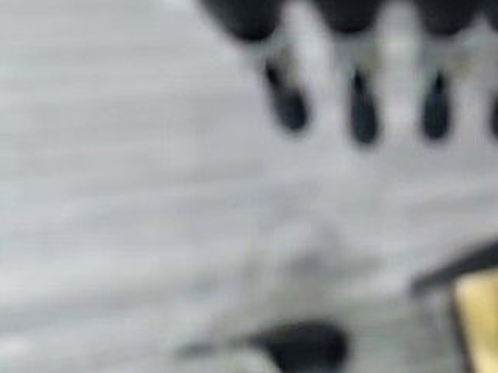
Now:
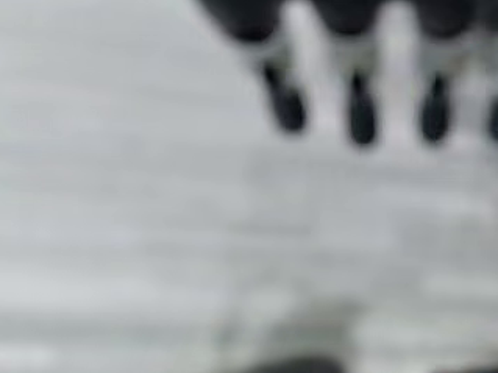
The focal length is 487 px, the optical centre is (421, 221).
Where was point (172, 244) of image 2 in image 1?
[121, 203]
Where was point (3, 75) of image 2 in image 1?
out of view
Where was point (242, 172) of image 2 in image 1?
[175, 118]
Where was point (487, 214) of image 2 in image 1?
hidden
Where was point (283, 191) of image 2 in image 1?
[223, 130]
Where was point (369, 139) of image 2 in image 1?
on the gripper
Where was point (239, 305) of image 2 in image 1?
[206, 250]
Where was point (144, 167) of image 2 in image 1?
[69, 130]
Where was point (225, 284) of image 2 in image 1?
[187, 233]
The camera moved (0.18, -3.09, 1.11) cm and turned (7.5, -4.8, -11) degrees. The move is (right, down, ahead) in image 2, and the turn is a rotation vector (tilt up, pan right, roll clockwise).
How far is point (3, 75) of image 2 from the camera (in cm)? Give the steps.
Match in image 1: out of view, so can't triangulate
Estimated depth ≈ 54.8 cm
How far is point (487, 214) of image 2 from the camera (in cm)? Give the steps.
Match in image 1: hidden, so can't triangulate
Estimated depth ≈ 65.8 cm
